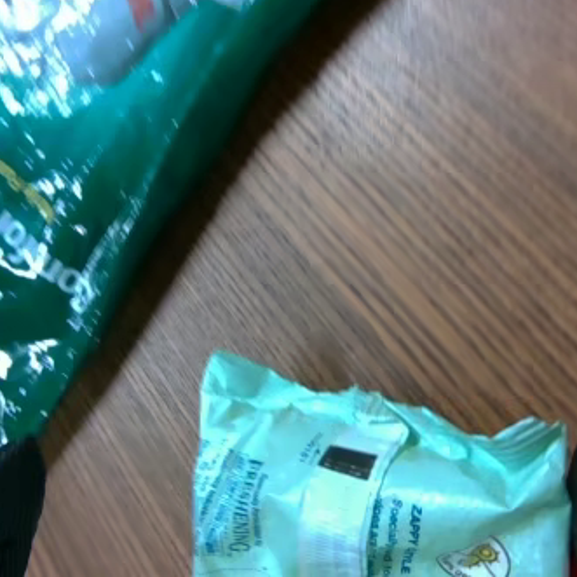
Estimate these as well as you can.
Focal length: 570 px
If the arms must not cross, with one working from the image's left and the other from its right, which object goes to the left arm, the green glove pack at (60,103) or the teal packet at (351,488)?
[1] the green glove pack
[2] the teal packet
1
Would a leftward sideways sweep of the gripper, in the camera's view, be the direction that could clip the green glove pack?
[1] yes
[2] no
1
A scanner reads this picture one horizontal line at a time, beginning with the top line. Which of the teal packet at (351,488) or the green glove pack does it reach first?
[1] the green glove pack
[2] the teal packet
1
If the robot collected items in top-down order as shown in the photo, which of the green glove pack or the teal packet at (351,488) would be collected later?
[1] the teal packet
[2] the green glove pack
1
